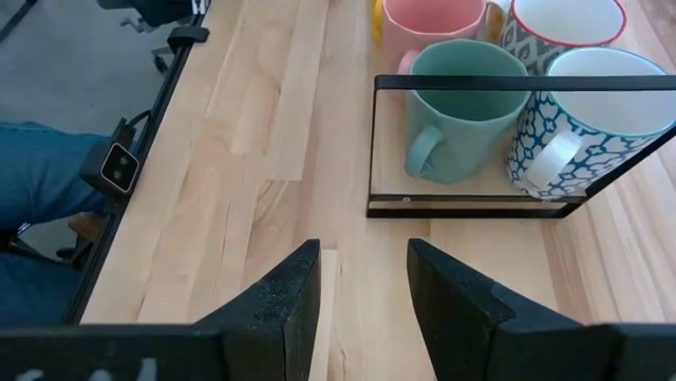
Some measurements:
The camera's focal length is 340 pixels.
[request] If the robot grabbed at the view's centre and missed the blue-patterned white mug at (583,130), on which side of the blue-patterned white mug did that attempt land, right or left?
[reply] left
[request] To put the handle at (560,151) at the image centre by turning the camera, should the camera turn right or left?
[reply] right
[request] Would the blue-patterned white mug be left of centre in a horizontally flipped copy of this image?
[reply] yes
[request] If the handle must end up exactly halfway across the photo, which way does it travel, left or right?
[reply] left
